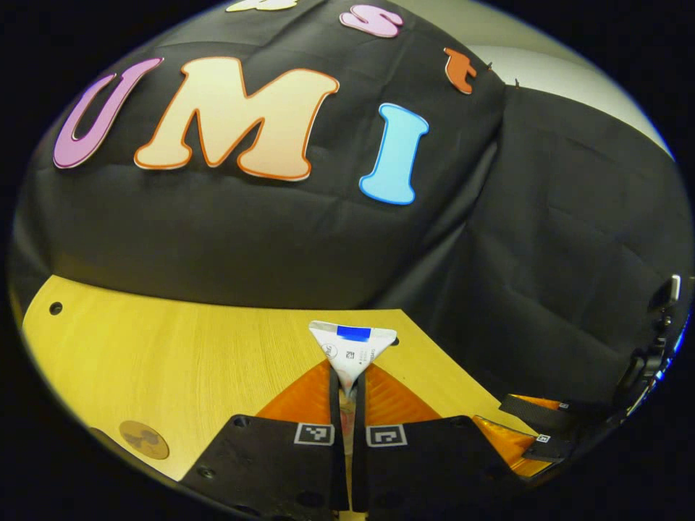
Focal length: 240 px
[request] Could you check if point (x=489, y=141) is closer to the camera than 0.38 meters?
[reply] No
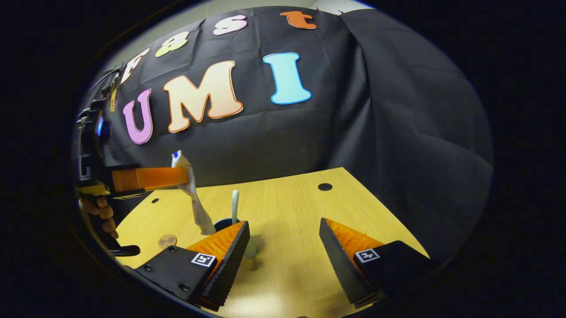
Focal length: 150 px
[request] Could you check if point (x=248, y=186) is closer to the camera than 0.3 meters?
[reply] No
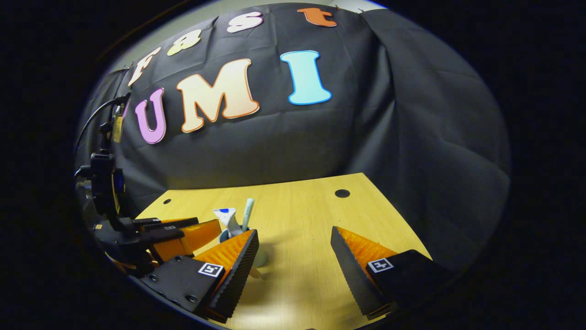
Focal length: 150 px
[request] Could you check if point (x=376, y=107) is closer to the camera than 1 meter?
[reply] Yes
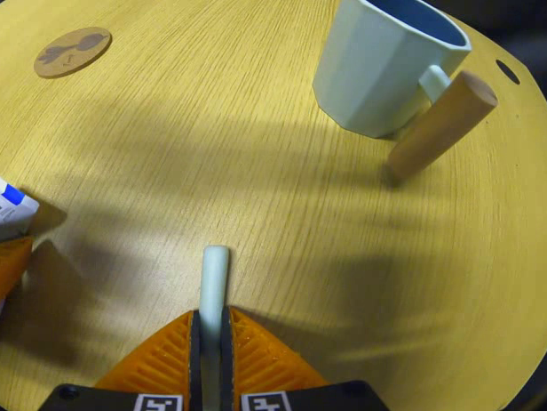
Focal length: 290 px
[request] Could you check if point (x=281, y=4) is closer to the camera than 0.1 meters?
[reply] No
